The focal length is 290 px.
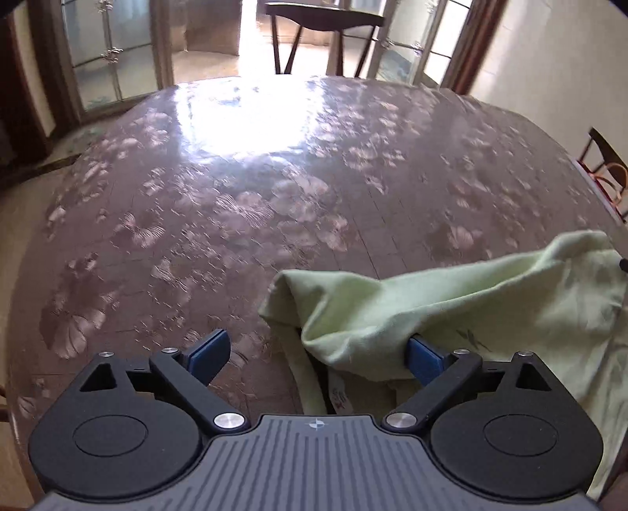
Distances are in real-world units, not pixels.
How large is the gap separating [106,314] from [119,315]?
1.5 centimetres

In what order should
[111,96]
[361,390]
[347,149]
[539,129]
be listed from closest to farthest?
[361,390]
[347,149]
[539,129]
[111,96]

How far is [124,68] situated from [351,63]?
71.17 inches

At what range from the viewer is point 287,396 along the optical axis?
0.207 m

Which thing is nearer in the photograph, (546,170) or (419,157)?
(419,157)

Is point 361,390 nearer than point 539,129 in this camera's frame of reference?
Yes

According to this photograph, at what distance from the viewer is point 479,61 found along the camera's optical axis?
71.51 inches

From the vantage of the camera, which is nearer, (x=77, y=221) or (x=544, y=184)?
(x=77, y=221)

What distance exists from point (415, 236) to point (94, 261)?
1.136 ft

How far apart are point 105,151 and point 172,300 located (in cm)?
29.4

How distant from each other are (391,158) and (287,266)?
234mm

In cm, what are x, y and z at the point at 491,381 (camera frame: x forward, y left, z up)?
(8.2, -5.9, -3.9)

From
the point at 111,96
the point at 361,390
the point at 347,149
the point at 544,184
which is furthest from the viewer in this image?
the point at 111,96

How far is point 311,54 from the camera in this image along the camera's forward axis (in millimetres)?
2283

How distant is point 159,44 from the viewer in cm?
140.9

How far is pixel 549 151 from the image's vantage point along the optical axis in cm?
58.4

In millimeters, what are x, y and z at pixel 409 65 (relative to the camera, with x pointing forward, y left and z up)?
(2040, -820, 1757)

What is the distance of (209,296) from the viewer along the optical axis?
0.241 meters

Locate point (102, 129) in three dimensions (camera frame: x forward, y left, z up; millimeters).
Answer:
(1556, 1564, 999)

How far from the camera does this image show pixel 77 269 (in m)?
0.231

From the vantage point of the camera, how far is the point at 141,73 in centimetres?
156.5

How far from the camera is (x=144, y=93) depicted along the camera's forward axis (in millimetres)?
1717

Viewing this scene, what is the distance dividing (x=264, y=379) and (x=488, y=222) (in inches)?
13.29
